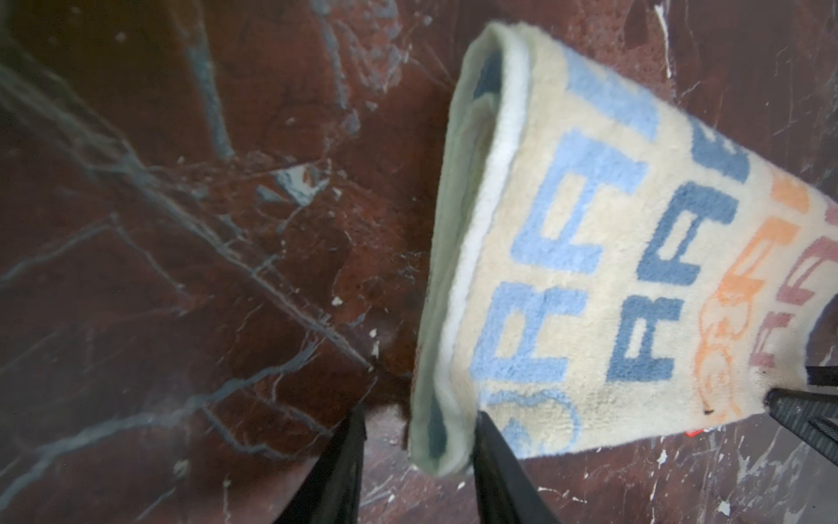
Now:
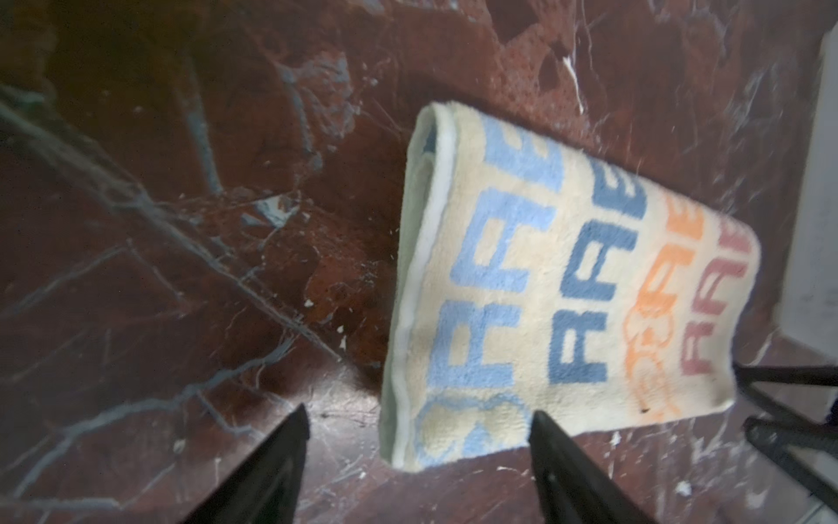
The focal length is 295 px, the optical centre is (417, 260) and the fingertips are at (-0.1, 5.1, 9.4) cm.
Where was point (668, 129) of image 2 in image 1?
[761, 104]
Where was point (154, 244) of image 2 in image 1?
[146, 221]
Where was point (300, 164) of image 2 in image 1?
[332, 125]
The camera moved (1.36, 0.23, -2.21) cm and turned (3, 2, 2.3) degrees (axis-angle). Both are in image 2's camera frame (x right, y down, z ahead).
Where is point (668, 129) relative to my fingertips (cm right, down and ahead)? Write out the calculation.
In image 1: (761, 104)
Lens distortion: small
With the camera's turn undone = (761, 104) rotated by (-3, -2, -2.3) degrees = (724, 116)
Shift in x = 724 - 668 = 56 px
Pixels from centre = 724 - 417 = 307 px
Depth = (focal length × move right - pixels from centre × move ahead) / shift = (295 × 1.36 - 307 × (-2.21)) / 56 = (401.2 - (-678.47)) / 56 = 1079.67 / 56 = 19.3 cm
Right of the camera ≈ 16.5 cm
Down from the camera ≈ -8.1 cm
Offset = (right, down, depth) - fingertips = (16.5, -8.1, 19.3) - (-0.1, 5.1, 9.4) = (16.6, -13.2, 9.9) cm
Between the fingers? no
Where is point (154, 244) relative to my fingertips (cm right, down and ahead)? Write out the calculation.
In image 1: (146, 221)
Lens distortion: small
With the camera's turn undone = (146, 221) rotated by (-3, -2, -2.3) degrees = (127, 247)
Shift in x = 127 - 154 = -27 px
Pixels from centre = 127 - 417 = -290 px
Depth = (focal length × move right - pixels from centre × move ahead) / shift = (295 × 1.36 - (-290) × (-2.21)) / (-27) = (401.2 - 640.9) / (-27) = -239.7 / (-27) = 8.9 cm
Right of the camera = (x - centre x) × depth / focal length = (154 - 417) × 8.9 / 295 = -7.9 cm
Down from the camera = (y - centre y) × depth / focal length = (244 - 260) × 8.9 / 295 = -0.5 cm
Offset = (right, down, depth) - fingertips = (-7.9, -0.5, 8.9) - (-0.1, 5.1, 9.4) = (-7.8, -5.6, -0.5) cm
Between the fingers? no
